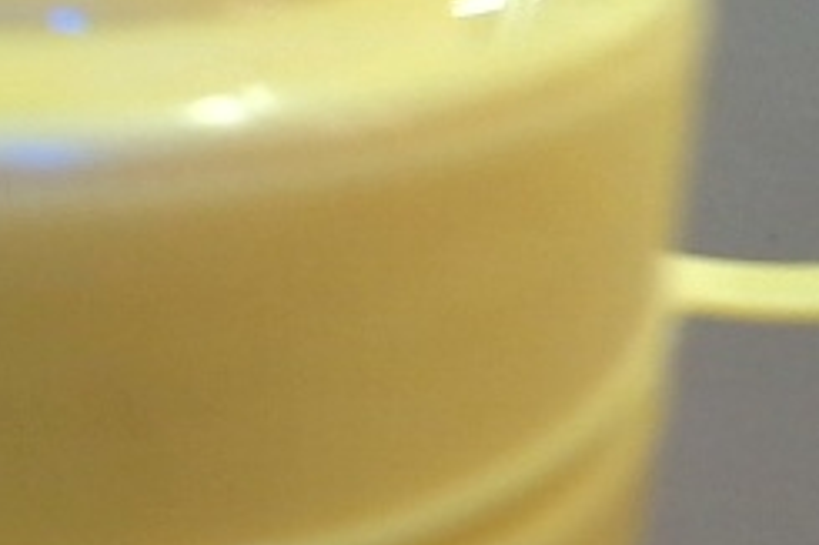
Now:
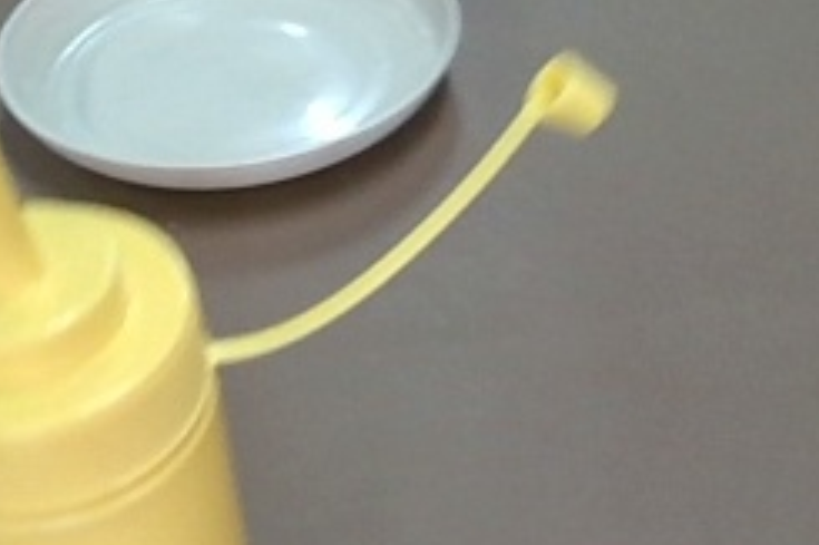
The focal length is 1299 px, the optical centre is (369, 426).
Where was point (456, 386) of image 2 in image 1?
hidden
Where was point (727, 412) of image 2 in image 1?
out of view
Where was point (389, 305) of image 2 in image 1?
hidden
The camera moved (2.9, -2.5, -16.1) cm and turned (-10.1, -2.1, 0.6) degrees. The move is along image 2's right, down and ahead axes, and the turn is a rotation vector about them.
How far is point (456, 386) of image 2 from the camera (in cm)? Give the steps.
In image 1: hidden, so can't triangulate
Depth ≈ 43.6 cm
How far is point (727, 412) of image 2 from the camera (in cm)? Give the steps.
In image 1: out of view, so can't triangulate
Depth ≈ 42.1 cm
